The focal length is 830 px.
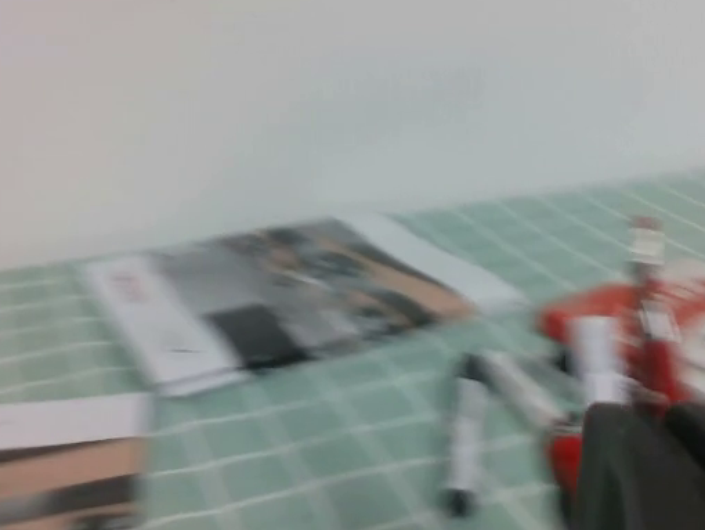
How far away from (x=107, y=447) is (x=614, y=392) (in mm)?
290

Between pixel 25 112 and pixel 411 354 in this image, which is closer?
pixel 411 354

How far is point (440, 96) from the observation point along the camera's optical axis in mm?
806

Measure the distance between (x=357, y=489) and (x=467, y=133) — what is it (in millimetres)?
468

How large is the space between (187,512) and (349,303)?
0.238 m

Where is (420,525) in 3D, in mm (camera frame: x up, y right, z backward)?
(-134, 35, -430)

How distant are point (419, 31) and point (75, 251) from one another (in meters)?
0.365

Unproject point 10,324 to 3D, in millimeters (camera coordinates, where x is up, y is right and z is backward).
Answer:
(-44, -252, -611)

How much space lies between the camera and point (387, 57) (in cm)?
77.0

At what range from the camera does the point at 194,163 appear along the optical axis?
73.9cm

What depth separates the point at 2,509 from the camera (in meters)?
0.429

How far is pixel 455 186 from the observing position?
2.798 ft

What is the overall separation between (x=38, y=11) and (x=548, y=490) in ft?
1.639

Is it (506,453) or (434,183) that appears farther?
(434,183)

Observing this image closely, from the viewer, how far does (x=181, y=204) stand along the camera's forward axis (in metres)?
0.749

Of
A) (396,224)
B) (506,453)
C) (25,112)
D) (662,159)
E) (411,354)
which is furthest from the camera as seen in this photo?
(662,159)

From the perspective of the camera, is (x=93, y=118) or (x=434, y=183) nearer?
(x=93, y=118)

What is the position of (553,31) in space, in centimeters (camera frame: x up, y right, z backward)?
(22.3, 19.2, -81.9)

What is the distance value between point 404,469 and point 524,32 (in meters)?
0.494

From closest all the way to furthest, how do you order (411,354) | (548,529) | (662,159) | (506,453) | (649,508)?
(649,508) → (548,529) → (506,453) → (411,354) → (662,159)

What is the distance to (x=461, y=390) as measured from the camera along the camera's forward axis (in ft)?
1.721

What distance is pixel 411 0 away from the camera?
29.69 inches

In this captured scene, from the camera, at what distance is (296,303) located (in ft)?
2.071
